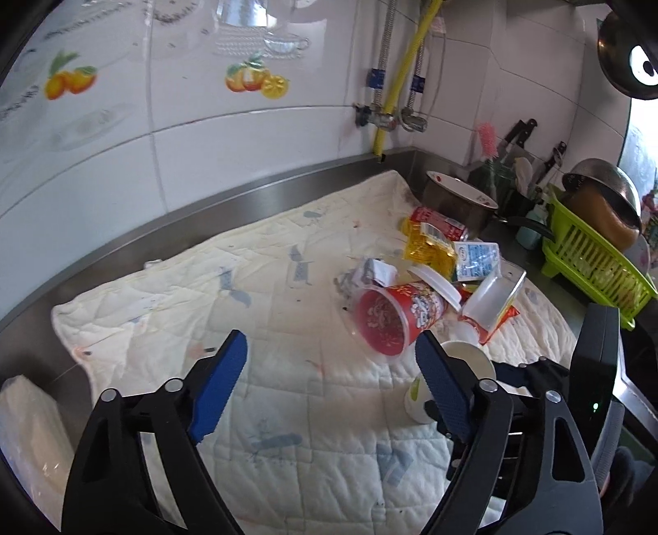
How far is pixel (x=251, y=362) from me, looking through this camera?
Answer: Around 259mm
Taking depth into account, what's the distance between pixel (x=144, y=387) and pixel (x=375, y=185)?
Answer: Around 555mm
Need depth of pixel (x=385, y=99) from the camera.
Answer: Around 446mm
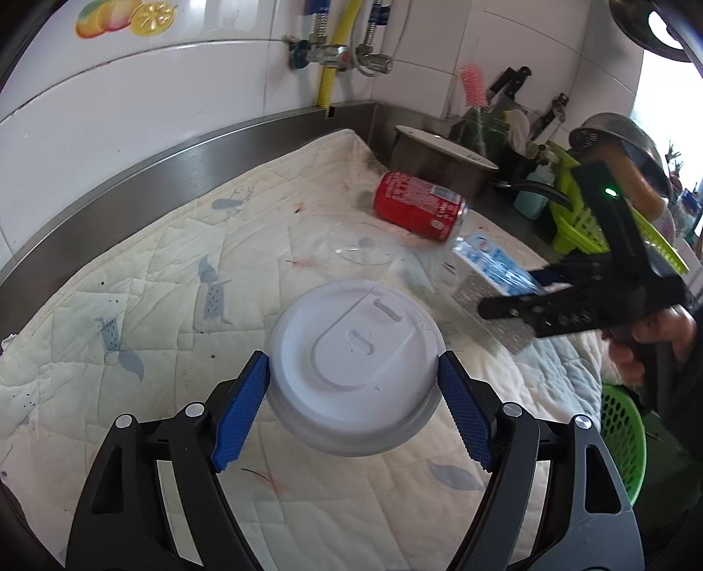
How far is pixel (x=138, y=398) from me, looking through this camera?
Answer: Around 145mm
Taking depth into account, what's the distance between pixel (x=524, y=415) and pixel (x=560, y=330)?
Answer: Around 103mm
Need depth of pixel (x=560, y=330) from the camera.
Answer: Around 133mm
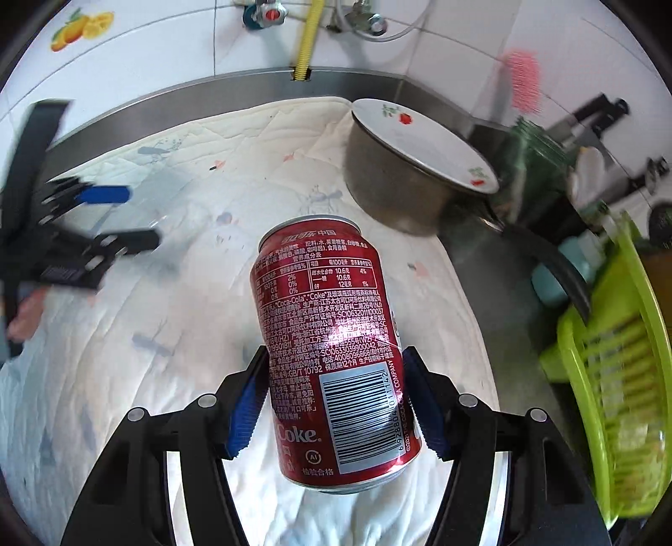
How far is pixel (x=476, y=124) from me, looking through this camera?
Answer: Around 267mm
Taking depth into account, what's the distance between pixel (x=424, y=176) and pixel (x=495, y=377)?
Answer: Around 208mm
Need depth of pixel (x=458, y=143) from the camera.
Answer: Around 281mm
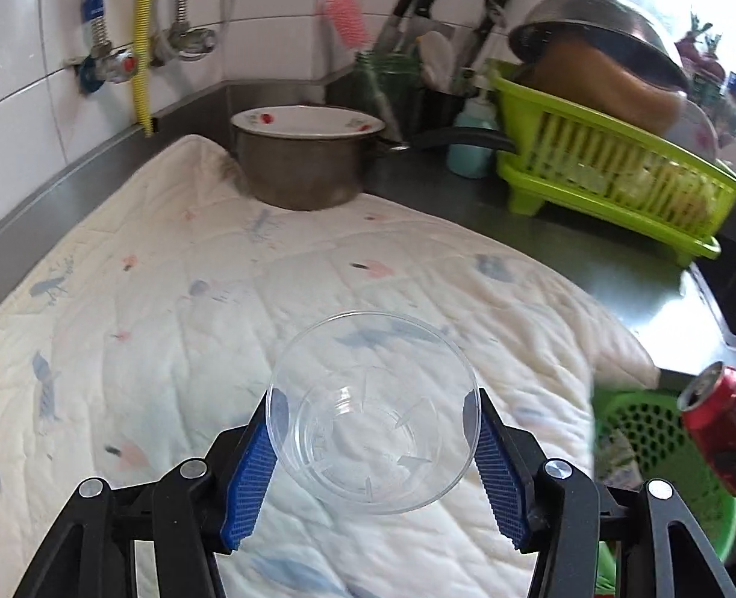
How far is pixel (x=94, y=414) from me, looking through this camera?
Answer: Around 218mm
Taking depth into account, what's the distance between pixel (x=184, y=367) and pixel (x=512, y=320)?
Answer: Around 275mm
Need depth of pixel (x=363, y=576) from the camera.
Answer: Around 168mm
